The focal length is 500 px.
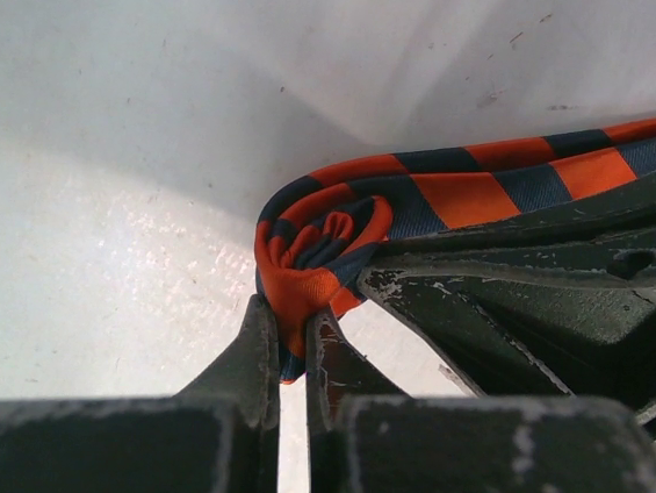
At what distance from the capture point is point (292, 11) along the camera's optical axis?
140mm

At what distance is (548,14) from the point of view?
0.544ft

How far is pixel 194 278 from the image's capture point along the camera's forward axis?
17.4cm

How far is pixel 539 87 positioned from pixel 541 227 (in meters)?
0.07

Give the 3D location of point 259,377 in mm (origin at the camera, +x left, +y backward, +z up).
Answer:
(12, -85, -22)

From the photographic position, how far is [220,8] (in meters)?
0.13

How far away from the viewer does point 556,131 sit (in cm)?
19.1

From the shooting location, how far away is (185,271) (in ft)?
0.56

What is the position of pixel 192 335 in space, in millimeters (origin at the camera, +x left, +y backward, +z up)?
(52, -186, -34)

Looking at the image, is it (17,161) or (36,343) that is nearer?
(17,161)

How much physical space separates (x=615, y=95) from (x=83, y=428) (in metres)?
0.21

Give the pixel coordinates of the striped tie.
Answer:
(322, 229)

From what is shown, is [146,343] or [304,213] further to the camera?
[146,343]

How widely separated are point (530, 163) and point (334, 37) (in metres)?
0.09

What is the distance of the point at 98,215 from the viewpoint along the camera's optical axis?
0.497 ft

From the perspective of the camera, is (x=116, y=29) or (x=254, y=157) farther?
(x=254, y=157)

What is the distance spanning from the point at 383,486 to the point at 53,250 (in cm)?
15.2

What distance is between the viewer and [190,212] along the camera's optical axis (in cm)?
16.1
